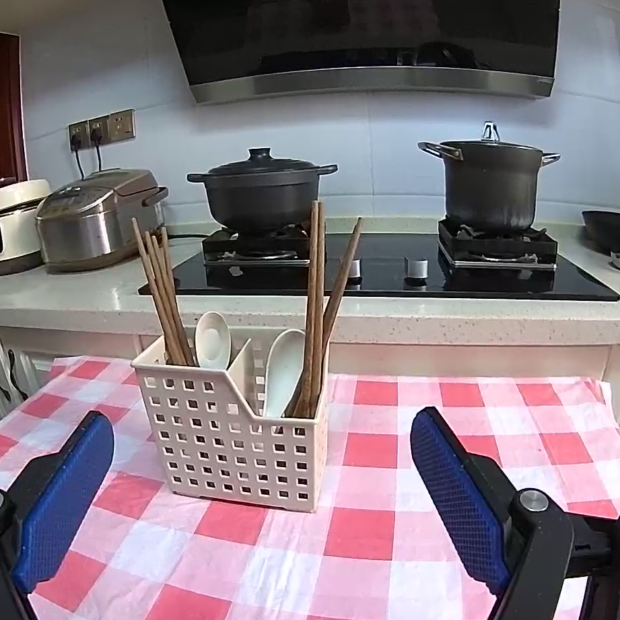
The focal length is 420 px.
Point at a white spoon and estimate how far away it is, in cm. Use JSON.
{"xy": [213, 333], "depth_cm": 37.4}
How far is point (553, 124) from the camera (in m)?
0.82
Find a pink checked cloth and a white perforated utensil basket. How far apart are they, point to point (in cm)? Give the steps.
Pink checked cloth: at (187, 616), depth ≈ 24.0 cm
White perforated utensil basket: at (217, 449), depth ≈ 33.2 cm
Offset in the image plane ≈ 11.0 cm
Depth offset = 33.2 − 24.0 = 9.2 cm
Straight-line distance = √(offset in the image plane² + depth offset²) = √(11.0² + 9.2²) = 14.3 cm
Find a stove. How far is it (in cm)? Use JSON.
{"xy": [456, 264], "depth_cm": 67.4}
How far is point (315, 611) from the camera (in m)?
0.24
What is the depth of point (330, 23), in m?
0.76
